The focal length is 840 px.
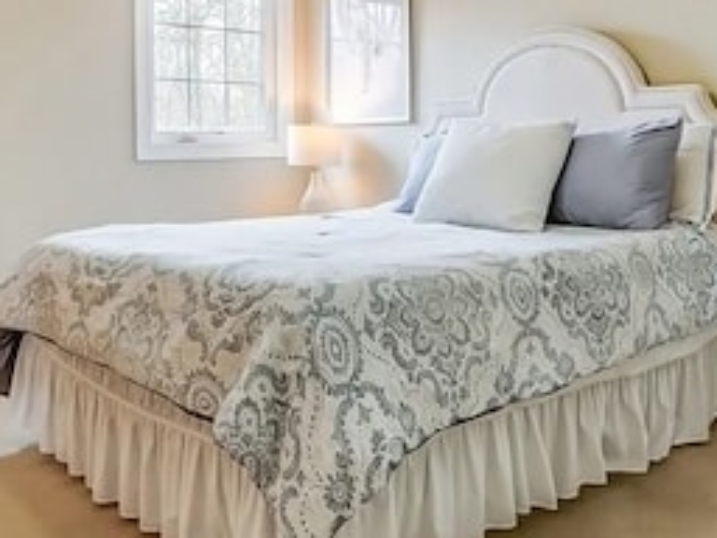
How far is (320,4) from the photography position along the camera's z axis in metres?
4.93

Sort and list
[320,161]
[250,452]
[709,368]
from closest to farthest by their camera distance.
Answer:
[250,452] → [709,368] → [320,161]

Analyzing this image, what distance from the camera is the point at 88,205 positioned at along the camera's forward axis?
4.26 meters

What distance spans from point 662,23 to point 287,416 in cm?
252

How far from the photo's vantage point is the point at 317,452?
1.77 meters

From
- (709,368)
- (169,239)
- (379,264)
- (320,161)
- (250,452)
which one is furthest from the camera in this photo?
(320,161)

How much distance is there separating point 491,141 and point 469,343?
1.30m

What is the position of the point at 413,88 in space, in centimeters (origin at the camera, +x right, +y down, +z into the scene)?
(29, -99, 449)

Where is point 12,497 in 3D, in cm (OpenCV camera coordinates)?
(-106, 68, 256)

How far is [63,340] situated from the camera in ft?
8.45

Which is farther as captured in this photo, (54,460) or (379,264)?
(54,460)

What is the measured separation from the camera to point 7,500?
2543mm

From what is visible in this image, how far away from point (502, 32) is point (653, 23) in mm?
759

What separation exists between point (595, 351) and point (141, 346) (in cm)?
128

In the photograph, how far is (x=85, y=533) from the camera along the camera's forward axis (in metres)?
2.35

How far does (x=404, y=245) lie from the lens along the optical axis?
2.57 metres

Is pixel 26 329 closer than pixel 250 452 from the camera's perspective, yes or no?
No

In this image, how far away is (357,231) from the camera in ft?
9.54

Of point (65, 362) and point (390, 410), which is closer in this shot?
point (390, 410)

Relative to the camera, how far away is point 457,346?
2111mm

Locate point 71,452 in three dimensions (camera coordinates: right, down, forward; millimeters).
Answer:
(-920, 573, 2685)

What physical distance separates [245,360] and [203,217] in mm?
2933

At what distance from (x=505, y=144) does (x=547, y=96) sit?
693mm
